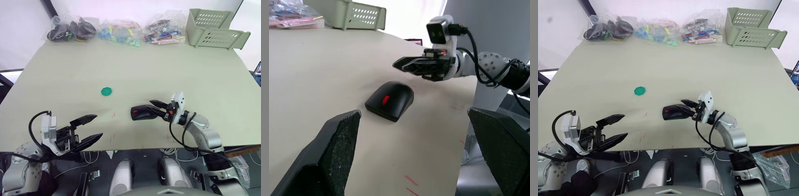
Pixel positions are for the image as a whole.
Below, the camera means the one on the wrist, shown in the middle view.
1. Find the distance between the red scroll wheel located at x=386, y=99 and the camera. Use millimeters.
240
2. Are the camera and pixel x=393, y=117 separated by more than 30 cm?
No
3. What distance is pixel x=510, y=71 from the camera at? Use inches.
12.9
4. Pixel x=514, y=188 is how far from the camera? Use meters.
0.064
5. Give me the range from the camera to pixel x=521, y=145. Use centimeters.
6.0
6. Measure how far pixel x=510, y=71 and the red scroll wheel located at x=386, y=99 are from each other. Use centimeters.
27.0
